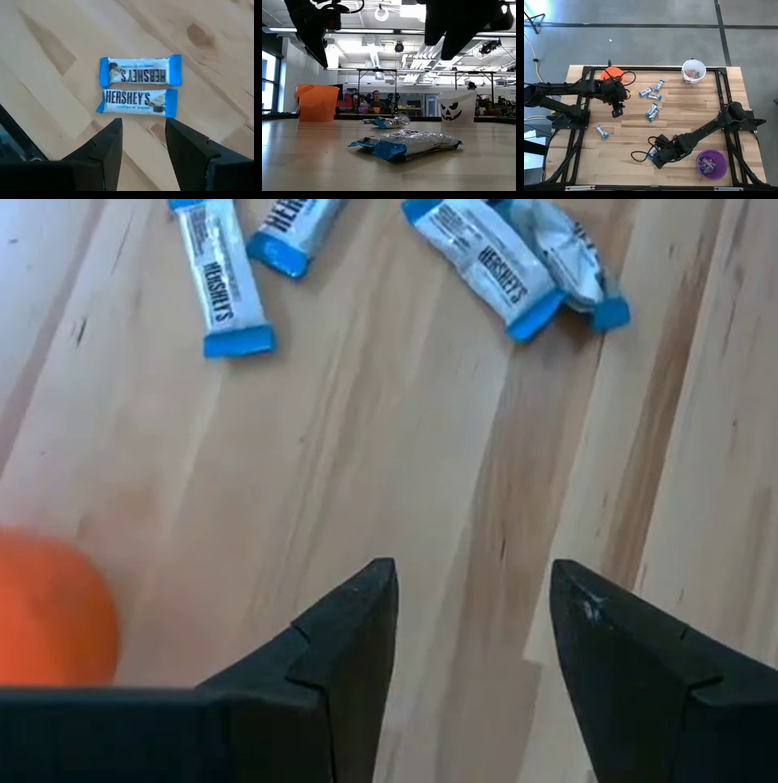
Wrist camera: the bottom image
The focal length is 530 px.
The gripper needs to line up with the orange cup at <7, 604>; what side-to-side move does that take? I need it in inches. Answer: left by 5.9 inches
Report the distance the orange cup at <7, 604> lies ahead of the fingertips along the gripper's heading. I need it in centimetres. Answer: 5.1 centimetres
